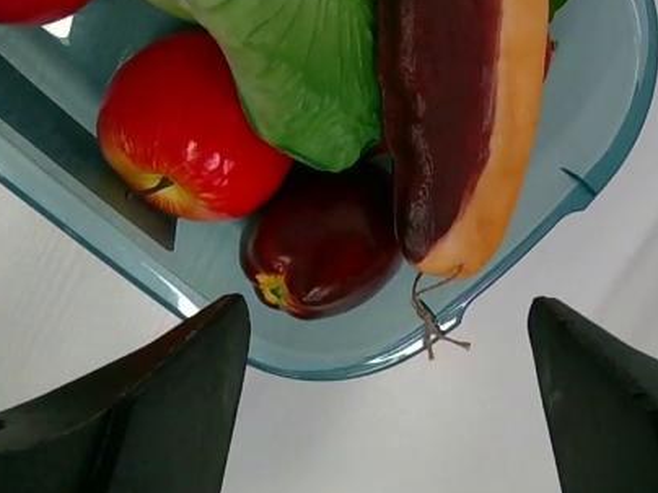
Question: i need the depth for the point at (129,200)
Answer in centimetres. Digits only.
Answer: 27.1

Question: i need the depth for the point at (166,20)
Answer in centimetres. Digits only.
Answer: 30.0

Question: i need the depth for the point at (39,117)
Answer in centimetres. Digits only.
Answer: 25.8

